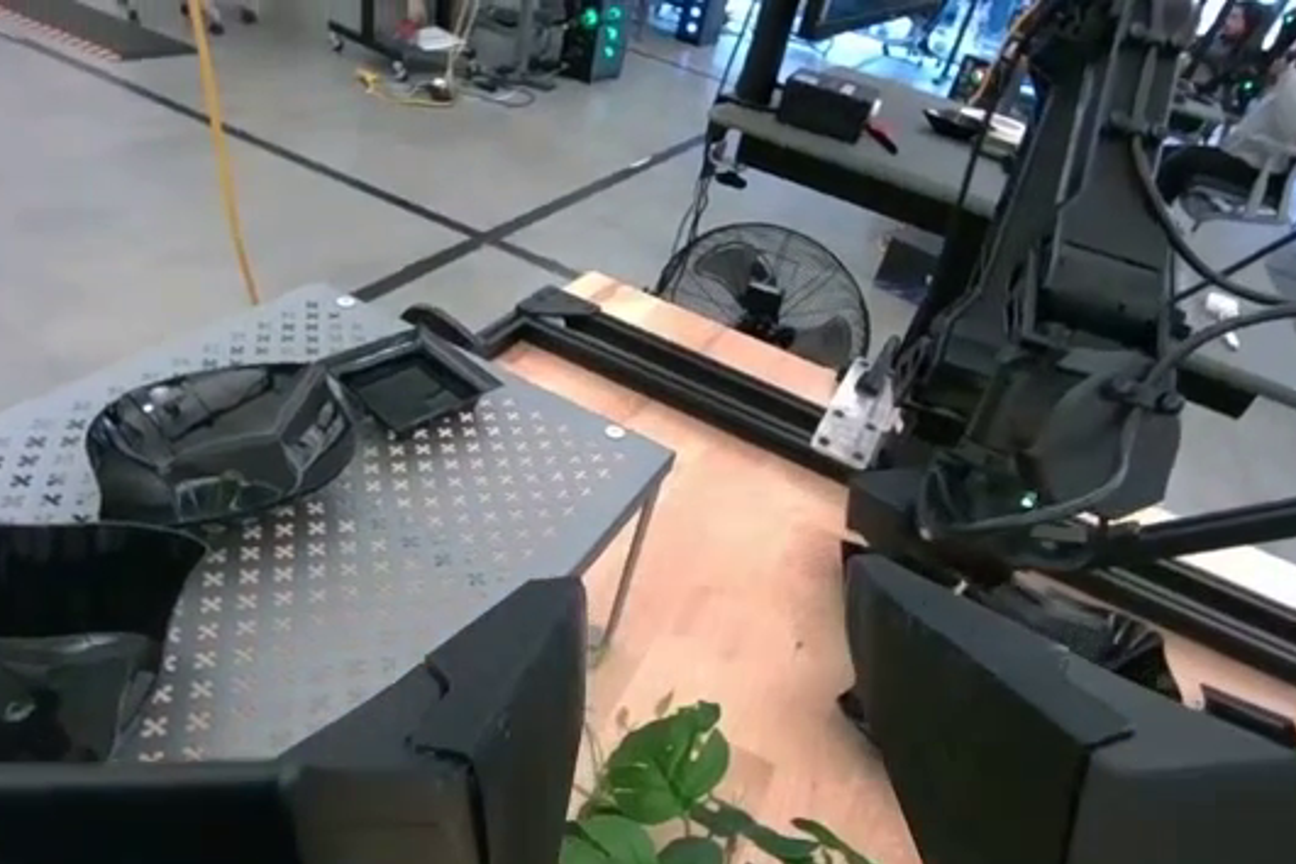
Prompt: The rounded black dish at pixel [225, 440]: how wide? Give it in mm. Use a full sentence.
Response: The true width of the rounded black dish at pixel [225, 440] is 91 mm.

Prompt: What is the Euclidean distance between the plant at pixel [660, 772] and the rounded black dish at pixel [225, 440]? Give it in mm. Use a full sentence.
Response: The distance from the plant at pixel [660, 772] to the rounded black dish at pixel [225, 440] is 214 mm.

